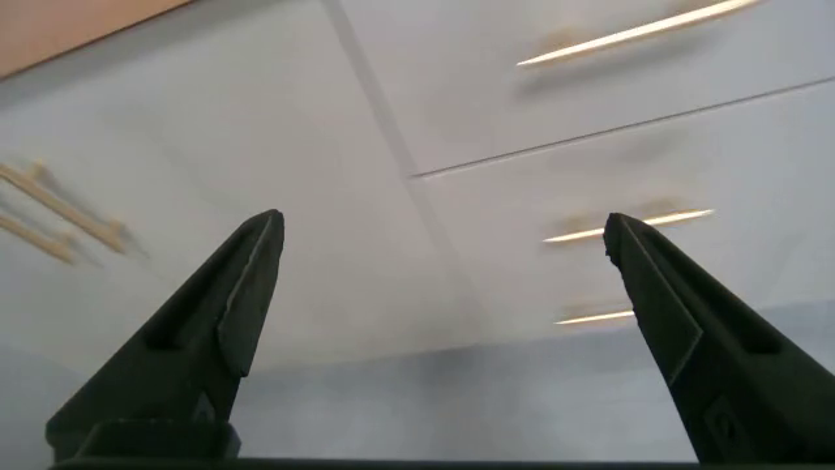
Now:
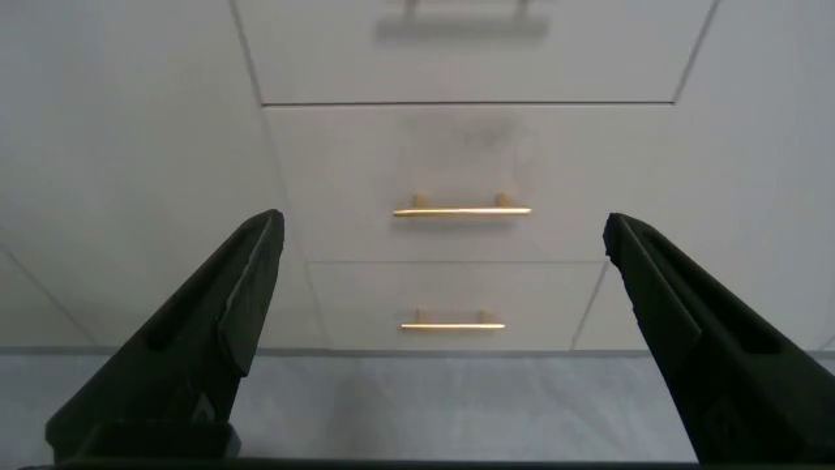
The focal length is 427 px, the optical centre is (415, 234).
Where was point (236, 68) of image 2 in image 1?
[408, 186]
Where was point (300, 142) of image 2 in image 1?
[466, 225]
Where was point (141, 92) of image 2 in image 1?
[330, 220]
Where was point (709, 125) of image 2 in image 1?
out of view
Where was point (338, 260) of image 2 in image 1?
[504, 302]
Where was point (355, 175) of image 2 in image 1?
[518, 238]
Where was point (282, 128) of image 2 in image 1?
[449, 219]
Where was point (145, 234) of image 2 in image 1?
[335, 312]
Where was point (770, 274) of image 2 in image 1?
out of view
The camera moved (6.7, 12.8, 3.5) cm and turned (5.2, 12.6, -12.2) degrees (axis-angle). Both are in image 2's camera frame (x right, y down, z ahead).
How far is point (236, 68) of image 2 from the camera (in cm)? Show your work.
Match in image 1: (408, 186)
Lens distortion: small
Without the rotation = (408, 186) rotated by (-5.2, -12.6, 12.2) degrees = (320, 214)
Parallax in y = 214 - 68 = 146 px
Pixels from centre = 214 - 234 = -20 px
Depth = (focal length * move down - pixels from centre * move ahead) / parallax = (427 * 12.8 - (-20) * 3.5) / 146 = (5465.6 - (-70)) / 146 = 5535.6 / 146 = 37.9 cm
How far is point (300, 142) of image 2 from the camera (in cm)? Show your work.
Match in image 1: (466, 225)
Lens distortion: small
Without the rotation = (466, 225) rotated by (-5.2, -12.6, 12.2) degrees = (369, 265)
Parallax in y = 265 - 142 = 123 px
Pixels from centre = 265 - 234 = 31 px
Depth = (focal length * move down - pixels from centre * move ahead) / parallax = (427 * 12.8 - 31 * 3.5) / 123 = (5465.6 - 108.5) / 123 = 5357.1 / 123 = 43.6 cm
